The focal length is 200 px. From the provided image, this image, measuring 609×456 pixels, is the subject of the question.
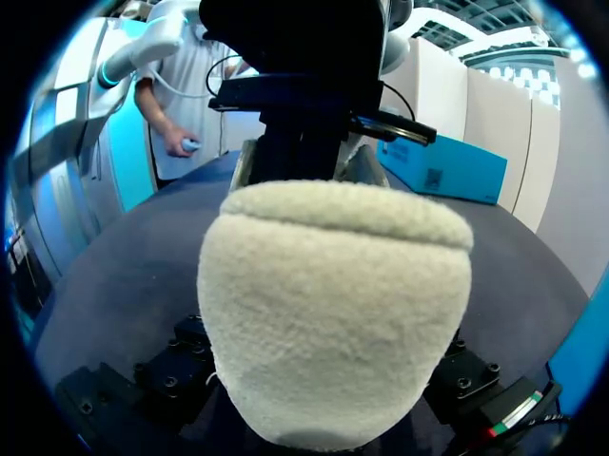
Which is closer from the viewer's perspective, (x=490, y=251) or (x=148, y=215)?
(x=490, y=251)

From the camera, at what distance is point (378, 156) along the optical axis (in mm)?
656

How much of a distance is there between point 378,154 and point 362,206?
707 millimetres

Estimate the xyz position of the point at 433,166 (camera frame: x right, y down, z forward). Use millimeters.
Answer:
(250, -145, 365)

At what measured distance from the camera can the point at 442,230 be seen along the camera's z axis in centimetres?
4.0

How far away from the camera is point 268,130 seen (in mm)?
96

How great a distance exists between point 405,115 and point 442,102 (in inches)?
18.37

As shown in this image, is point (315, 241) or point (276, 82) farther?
point (276, 82)

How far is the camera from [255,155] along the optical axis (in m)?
0.104

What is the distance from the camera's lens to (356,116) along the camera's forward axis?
0.087 m

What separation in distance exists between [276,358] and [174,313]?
145 mm

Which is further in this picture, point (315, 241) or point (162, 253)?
point (162, 253)

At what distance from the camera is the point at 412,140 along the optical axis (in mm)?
90

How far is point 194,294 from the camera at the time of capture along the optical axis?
0.148 metres

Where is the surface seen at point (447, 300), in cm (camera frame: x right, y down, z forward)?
(3.0, 1.5, 3.7)

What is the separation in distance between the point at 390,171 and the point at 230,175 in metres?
0.452

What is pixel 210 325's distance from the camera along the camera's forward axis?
4.5 cm

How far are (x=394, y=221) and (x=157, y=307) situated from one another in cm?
19.4

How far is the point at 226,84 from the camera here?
0.269 ft

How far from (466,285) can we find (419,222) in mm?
21

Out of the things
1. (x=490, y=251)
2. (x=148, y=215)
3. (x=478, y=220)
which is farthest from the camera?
(x=478, y=220)

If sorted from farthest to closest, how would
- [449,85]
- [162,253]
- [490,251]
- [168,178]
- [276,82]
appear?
[449,85], [168,178], [490,251], [162,253], [276,82]

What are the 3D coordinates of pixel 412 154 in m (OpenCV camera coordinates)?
(0.220, -0.185, 0.404)
